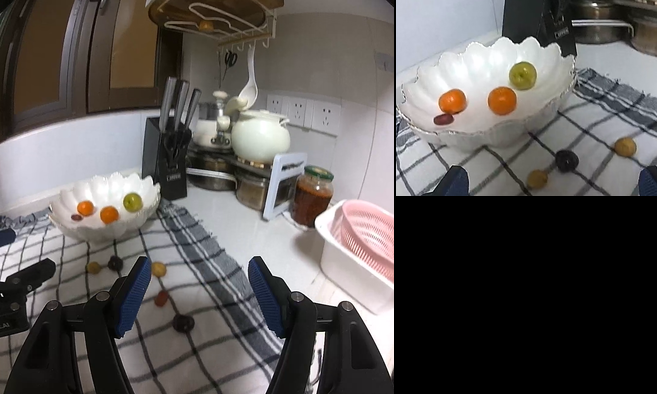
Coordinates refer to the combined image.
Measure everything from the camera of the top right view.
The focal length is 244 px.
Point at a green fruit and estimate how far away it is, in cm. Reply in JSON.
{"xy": [522, 75], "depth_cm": 40.3}
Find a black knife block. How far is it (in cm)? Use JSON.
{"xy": [540, 8], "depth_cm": 42.4}
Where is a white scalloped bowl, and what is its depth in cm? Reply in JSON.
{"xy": [461, 139], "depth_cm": 25.7}
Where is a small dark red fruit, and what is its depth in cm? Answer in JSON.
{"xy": [442, 120], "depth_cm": 35.2}
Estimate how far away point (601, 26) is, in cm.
56.2
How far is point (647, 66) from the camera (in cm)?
49.1
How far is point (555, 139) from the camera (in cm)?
33.1
